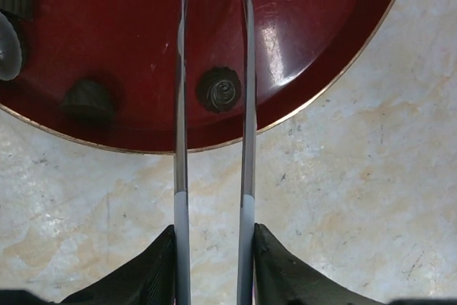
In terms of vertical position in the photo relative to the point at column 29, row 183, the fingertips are further down.
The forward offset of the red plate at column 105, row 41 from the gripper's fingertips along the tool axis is 4.6 inches.
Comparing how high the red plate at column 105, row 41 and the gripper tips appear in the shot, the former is higher.
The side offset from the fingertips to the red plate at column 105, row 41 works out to 2.6 inches left.
